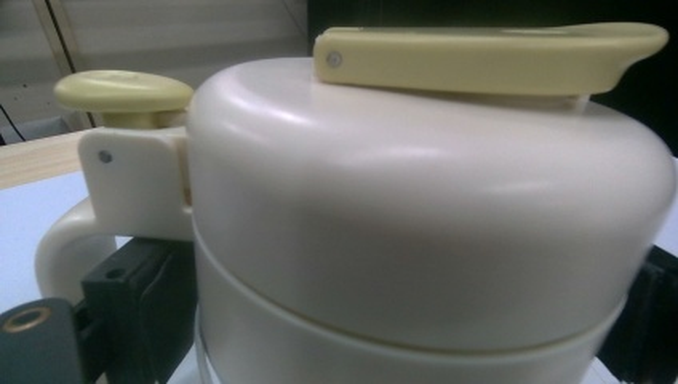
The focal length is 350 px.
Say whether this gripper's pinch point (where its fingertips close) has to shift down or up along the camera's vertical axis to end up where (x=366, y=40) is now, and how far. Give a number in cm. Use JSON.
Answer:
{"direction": "up", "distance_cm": 3.1}

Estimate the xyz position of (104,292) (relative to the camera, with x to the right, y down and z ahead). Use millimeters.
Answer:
(-40, 17, 59)

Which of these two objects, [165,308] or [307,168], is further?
[165,308]

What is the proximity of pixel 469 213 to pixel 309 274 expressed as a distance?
0.072 feet

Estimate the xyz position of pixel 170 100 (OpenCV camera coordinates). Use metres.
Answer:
(-0.032, -0.018, 0.066)

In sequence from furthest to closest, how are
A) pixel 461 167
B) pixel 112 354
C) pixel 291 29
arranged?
pixel 291 29
pixel 112 354
pixel 461 167

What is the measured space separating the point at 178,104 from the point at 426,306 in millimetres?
58

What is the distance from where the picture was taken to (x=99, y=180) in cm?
6.9

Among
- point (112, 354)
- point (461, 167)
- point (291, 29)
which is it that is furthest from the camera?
point (291, 29)

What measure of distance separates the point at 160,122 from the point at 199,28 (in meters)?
1.38

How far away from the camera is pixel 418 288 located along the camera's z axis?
4.4 cm

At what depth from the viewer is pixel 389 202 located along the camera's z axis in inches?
1.59

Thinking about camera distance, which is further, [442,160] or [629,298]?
[629,298]

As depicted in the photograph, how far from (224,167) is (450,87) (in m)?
0.04

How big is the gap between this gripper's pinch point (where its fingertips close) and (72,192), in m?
0.19

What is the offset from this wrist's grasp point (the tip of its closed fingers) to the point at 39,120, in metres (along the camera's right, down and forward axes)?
(-0.962, -0.232, 0.982)

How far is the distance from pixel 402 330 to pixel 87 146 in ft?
0.22

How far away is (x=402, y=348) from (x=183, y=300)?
4.8 cm

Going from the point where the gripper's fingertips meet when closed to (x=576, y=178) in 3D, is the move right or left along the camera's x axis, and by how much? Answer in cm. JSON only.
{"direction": "right", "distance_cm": 1.9}

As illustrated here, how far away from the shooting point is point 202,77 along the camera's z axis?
132.7cm

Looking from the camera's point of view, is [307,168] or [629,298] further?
[629,298]

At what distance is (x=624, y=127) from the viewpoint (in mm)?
52

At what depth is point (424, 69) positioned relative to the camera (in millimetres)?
55

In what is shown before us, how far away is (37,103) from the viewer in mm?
1069

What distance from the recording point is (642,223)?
0.04m

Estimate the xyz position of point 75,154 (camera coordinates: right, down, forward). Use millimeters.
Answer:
(-210, -30, 276)

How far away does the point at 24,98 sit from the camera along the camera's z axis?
1.04 meters
